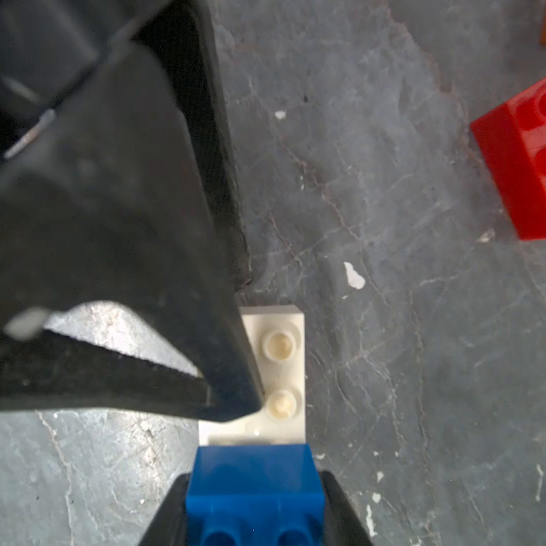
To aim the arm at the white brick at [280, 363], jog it 0.7 cm to the right and 3.0 cm up.
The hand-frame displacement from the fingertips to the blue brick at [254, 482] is 0.0 cm to the left, 1.5 cm up and 0.9 cm back.
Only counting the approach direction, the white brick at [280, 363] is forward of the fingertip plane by 1.5 cm.
